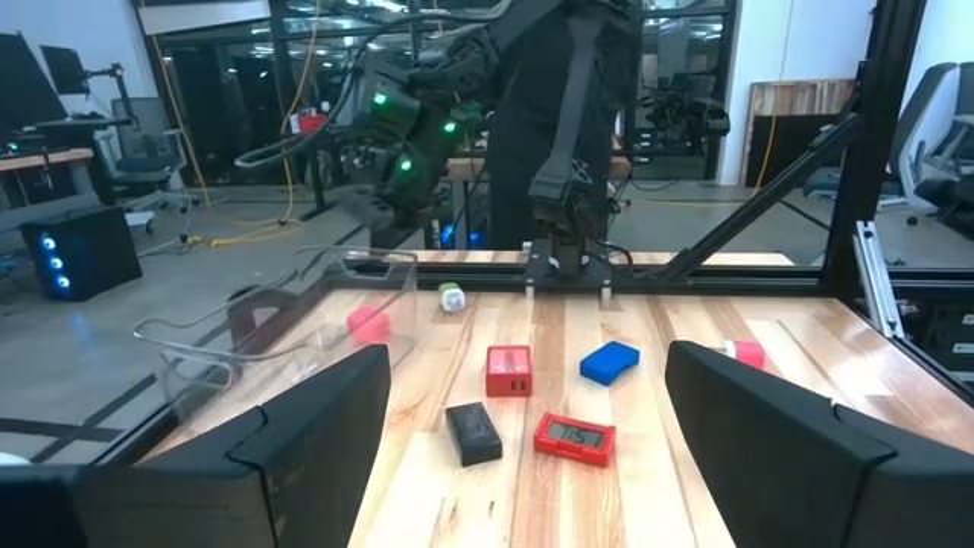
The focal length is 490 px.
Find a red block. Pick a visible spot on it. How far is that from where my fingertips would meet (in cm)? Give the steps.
Where the fingertips would meet: at (535, 364), depth ≈ 11.0 cm
Red block: at (509, 358), depth ≈ 50.9 cm
Forward = object depth - fingertip depth = 50.9 - 11.0 = 39.9 cm
Right of the fingertips ≈ 0.9 cm
Down from the fingertips ≈ 6.3 cm
Distance = √(forward² + right² + down²) = √(39.9² + 0.9² + 6.3²) = 40.4 cm
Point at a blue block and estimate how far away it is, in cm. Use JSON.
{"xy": [614, 358], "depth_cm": 52.2}
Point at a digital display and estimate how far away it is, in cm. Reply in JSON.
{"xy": [583, 436], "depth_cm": 41.2}
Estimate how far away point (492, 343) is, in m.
0.597
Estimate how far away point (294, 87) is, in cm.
458.3
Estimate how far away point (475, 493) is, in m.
0.377
